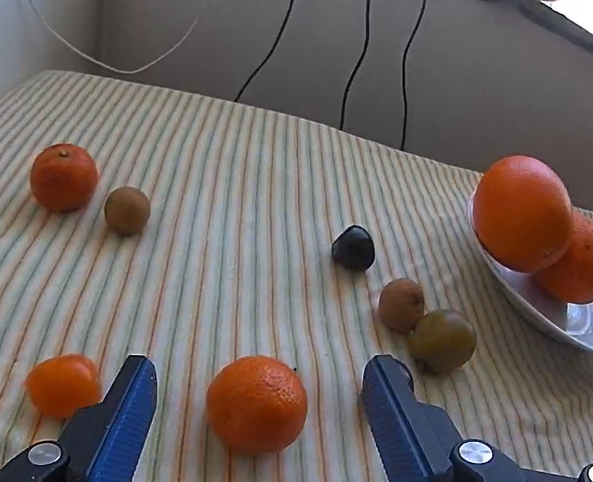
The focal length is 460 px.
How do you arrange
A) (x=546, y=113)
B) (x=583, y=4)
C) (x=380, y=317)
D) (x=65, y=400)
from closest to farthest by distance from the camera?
(x=65, y=400) < (x=380, y=317) < (x=546, y=113) < (x=583, y=4)

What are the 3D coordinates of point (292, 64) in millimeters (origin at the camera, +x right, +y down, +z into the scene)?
(-2, -202, 495)

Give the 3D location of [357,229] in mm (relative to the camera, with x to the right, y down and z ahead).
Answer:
(34, -6, 255)

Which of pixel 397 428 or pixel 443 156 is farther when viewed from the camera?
pixel 443 156

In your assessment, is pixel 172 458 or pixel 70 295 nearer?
pixel 172 458

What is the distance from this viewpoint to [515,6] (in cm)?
45.7

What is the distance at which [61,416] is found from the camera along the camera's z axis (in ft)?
0.463

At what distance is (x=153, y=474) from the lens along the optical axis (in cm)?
14.0

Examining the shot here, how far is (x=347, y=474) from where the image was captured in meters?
0.163

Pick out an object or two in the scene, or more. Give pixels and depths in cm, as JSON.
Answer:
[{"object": "tangerine", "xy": [257, 405], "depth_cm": 14.6}, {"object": "striped table", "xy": [195, 214], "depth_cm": 25.9}]

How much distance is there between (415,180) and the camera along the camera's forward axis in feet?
1.215

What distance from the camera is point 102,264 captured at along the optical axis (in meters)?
0.210

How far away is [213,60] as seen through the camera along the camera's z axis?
492 millimetres

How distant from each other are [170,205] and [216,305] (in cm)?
7.8

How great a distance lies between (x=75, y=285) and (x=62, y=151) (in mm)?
77

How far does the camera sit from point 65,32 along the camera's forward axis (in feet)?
1.275

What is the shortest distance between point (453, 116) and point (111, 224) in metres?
0.476

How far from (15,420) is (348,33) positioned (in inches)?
18.96
